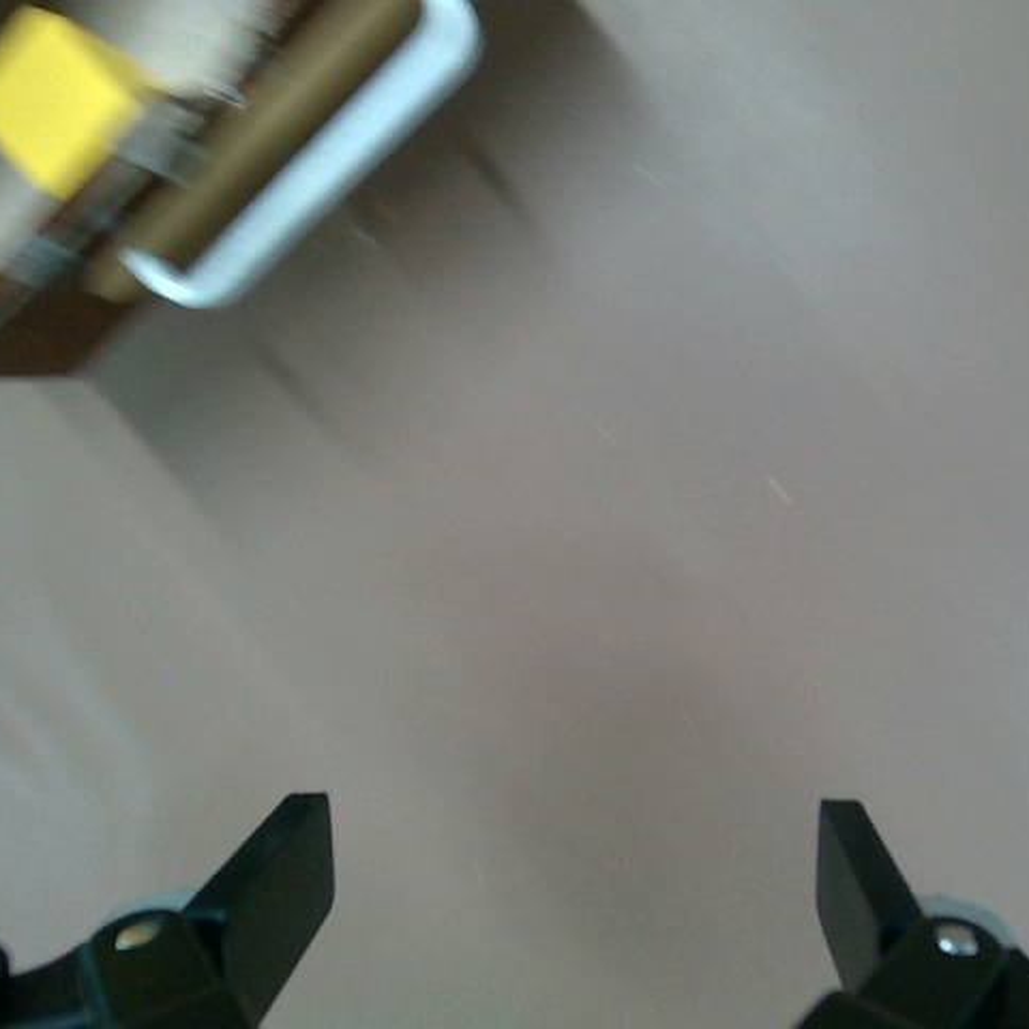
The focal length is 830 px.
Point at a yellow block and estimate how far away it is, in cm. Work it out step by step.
Location: (54, 95)
Edge pixels: (4, 155), (97, 40)
Apparent span = sqrt((97 - 4)^2 + (155 - 40)^2) = 148 px
Actual span: about 5.6 cm
Depth = focal length * actual span / apparent span = 830 * 5.6 / 148 = 31.4 cm
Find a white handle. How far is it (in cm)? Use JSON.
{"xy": [434, 58], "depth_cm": 33.0}
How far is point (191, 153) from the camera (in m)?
0.333
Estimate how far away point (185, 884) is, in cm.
55.1
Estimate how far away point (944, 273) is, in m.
0.450
